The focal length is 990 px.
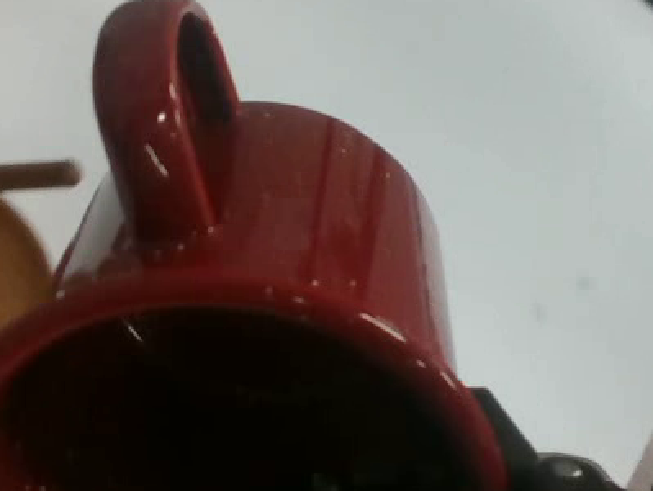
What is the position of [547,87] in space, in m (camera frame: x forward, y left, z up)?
(0.643, -0.142, 0.102)

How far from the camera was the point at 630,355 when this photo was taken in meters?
0.57

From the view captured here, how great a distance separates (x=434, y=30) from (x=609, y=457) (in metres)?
0.28

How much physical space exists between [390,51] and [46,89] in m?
0.21

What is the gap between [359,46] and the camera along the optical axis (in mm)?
605

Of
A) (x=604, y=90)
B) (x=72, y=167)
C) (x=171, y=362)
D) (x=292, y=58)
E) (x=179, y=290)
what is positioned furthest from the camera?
(x=604, y=90)

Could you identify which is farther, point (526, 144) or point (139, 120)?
point (526, 144)

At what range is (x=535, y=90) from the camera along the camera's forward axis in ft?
2.09

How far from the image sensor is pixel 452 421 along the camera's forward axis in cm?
13.2

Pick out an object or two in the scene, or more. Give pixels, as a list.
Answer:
- red mug (269, 282)

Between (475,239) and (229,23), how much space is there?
19.1 cm

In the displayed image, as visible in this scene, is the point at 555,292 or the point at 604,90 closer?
the point at 555,292

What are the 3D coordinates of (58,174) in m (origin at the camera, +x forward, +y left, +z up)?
(0.306, 0.083, 0.022)

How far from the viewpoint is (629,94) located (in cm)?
66.5

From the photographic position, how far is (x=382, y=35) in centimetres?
61.5

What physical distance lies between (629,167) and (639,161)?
0.035 feet

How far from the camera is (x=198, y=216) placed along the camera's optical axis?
0.13m

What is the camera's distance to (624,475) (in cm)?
54.1
